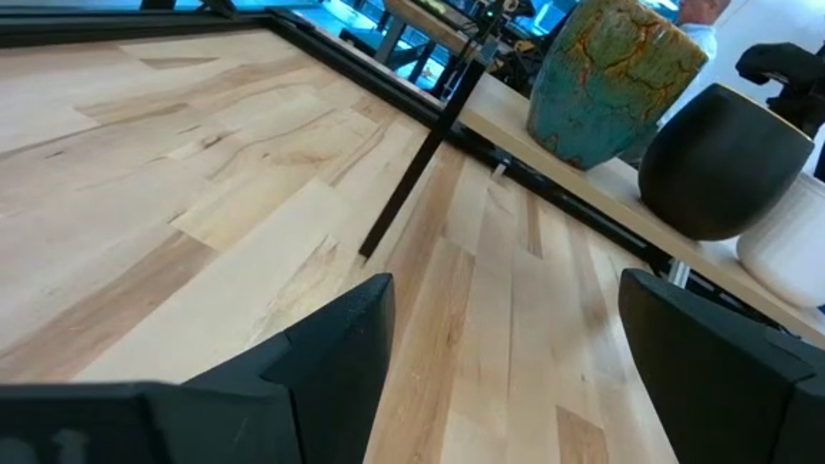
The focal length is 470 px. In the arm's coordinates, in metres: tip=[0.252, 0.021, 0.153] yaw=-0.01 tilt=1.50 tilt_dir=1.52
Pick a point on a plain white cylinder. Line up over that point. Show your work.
Plain white cylinder: at (819, 239)
Spot straight below the gripper: below the picture
Gap right in the picture ≈ 0.297 m
Gap up in the picture ≈ 0.236 m
Picture right, in the arm's axes = (cos(yaw), sin(yaw)) = (cos(-0.01), sin(-0.01)) = (1.000, -0.010)
Picture up, in the arm's axes = (-sin(yaw), cos(yaw)) = (0.010, 1.000)
Move = gap right · picture right + gap up · picture up = 0.297 · (1.000, -0.010) + 0.236 · (0.010, 1.000) = (0.299, 0.233) m
Target = tip + move = (0.252, 0.021) + (0.299, 0.233) = (0.551, 0.254) m
Length of the move = √(0.299² + 0.233²) = 0.379 m
Lined up to begin with (within 0.02 m)? 0.379 ≥ 0.02, so no
